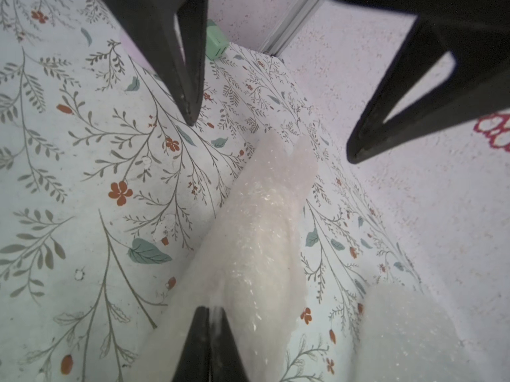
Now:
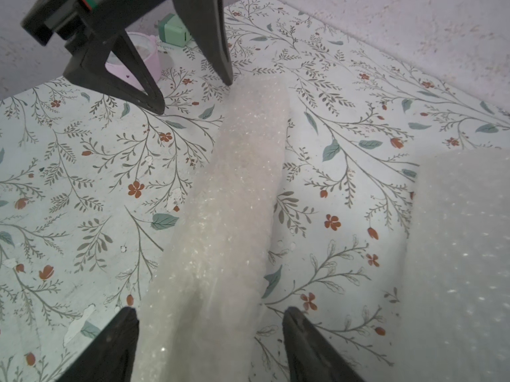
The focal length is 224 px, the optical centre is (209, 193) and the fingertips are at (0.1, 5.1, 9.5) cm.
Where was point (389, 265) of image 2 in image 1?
[340, 374]
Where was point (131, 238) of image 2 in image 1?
[96, 262]
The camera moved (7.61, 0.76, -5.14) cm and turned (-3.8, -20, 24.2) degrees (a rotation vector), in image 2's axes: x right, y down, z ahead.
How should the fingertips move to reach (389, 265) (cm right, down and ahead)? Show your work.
Match in image 1: (340, 374)
Lens distortion: small
Corrected for the turn = (340, 374) rotated by (3.8, 20, -24.2) degrees = (562, 308)
Parallax in x = 562 − 389 = 173 px
Pixels from centre = 562 − 209 = 353 px
Depth = (focal length × move right − pixels from centre × move ahead) / parallax = (224 × 7.61 − 353 × (-5.14)) / 173 = (1704.64 − (-1814.42)) / 173 = 3519.06 / 173 = 20.3 cm
Right of the camera ≈ 16.3 cm
Down from the camera ≈ 6.1 cm
Offset = (right, down, depth) − fingertips = (16.3, 6.1, 20.3) − (0.1, 5.1, 9.5) = (16.2, 1.0, 10.8) cm
Between the fingers? no
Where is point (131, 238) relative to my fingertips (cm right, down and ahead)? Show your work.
Match in image 1: (96, 262)
Lens distortion: small
Corrected for the turn = (96, 262) rotated by (3.8, 20, -24.2) degrees = (212, 262)
Parallax in x = 212 − 131 = 81 px
Pixels from centre = 212 − 209 = 3 px
Depth = (focal length × move right − pixels from centre × move ahead) / parallax = (224 × 7.61 − 3 × (-5.14)) / 81 = (1704.64 − (-15.42)) / 81 = 1720.06 / 81 = 21.2 cm
Right of the camera ≈ -7.4 cm
Down from the camera ≈ 4.0 cm
Offset = (right, down, depth) − fingertips = (-7.4, 4.0, 21.2) − (0.1, 5.1, 9.5) = (-7.5, -1.1, 11.7) cm
Between the fingers? no
